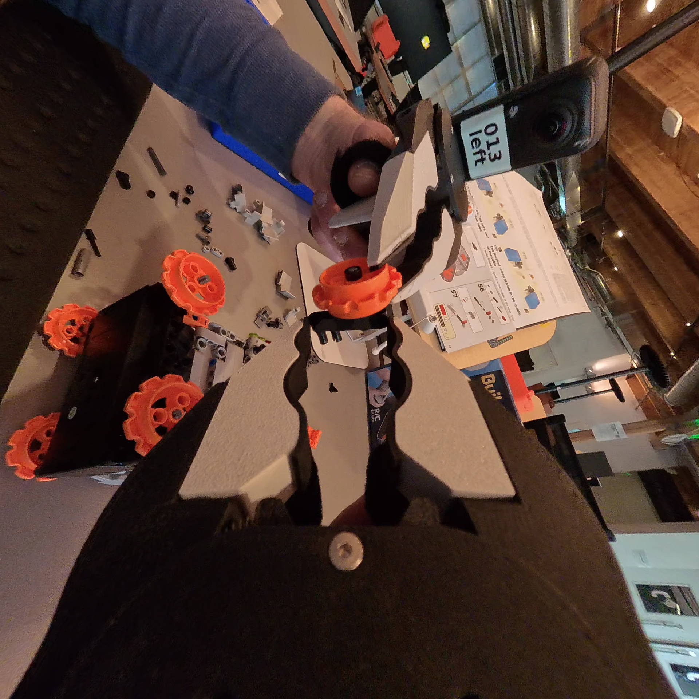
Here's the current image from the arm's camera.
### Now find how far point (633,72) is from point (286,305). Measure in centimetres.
546 cm

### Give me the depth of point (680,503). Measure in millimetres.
4937 mm

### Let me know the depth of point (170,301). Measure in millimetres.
176 mm

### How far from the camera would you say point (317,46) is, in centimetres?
121 cm

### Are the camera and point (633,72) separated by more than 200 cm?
yes

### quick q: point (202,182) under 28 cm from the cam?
no

